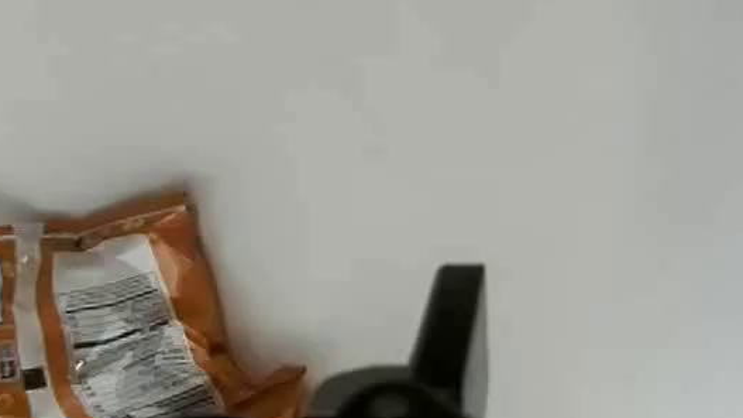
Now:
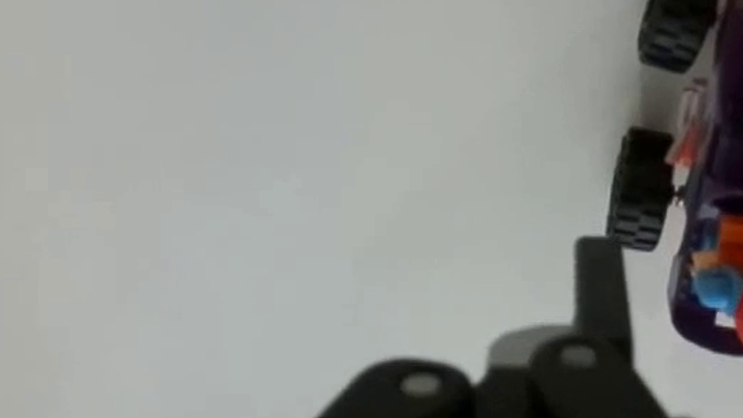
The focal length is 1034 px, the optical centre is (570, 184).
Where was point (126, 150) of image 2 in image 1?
[628, 374]
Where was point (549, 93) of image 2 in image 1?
out of view
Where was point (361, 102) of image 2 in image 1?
out of view
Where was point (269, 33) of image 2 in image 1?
[718, 324]
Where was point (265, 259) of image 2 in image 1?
out of view
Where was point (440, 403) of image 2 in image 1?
on the gripper
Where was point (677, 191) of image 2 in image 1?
out of view
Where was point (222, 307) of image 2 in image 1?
out of view
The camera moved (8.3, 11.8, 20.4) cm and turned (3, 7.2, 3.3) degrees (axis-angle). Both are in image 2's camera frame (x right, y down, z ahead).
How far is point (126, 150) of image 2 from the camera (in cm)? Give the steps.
Same point in image 1: (628, 374)
Lens distortion: small
With the camera's turn undone = (628, 374) rotated by (-3, -7.2, -3.3) degrees = (510, 431)
Disparity in x = 510 - 126 = 384 px
Pixels from centre = 510 - 570 = -60 px
Depth = (focal length × move right - pixels from centre × move ahead) / disparity = (1034 × 8.3 - (-60) × 20.4) / 384 = (8582.2 - (-1224)) / 384 = 9806.2 / 384 = 25.5 cm
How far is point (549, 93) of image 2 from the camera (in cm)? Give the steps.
Same point in image 1: out of view, so can't triangulate
Estimated depth ≈ 24.7 cm
